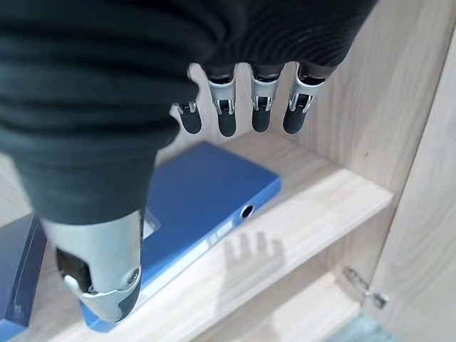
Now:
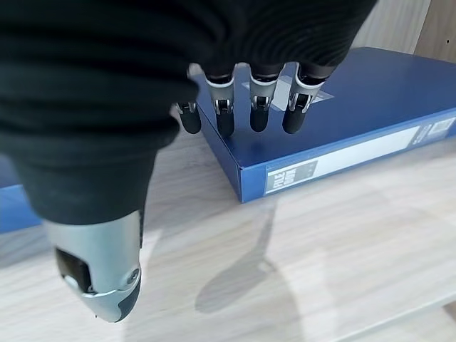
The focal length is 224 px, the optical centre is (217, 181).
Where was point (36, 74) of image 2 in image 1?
on the gripper
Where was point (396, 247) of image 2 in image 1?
[178, 313]
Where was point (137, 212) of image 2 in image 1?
on the gripper
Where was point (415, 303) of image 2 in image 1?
out of view
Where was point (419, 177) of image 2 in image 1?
[212, 250]
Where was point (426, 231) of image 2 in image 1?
[199, 296]
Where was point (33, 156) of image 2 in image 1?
on the gripper
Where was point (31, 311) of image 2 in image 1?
out of view
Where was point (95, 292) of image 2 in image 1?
on the gripper
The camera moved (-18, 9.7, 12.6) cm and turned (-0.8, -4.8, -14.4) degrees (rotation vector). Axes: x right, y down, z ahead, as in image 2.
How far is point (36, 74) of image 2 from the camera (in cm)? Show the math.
In image 1: it moves with the camera, so can't triangulate
Depth: about 4.1 cm
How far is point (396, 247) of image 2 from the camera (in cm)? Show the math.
In image 1: (178, 313)
Lens distortion: small
With the camera's turn undone = (178, 313) rotated by (0.8, 4.8, 14.4) degrees = (167, 296)
Shift in x = 167 - 396 = -229 px
Pixels from centre = 167 - 217 = -50 px
Depth = (focal length * move right - pixels from centre * move ahead) / shift = (224 * (-18) - (-50) * 12.6) / (-229) = (-4032 - (-630)) / (-229) = -3402 / (-229) = 14.9 cm
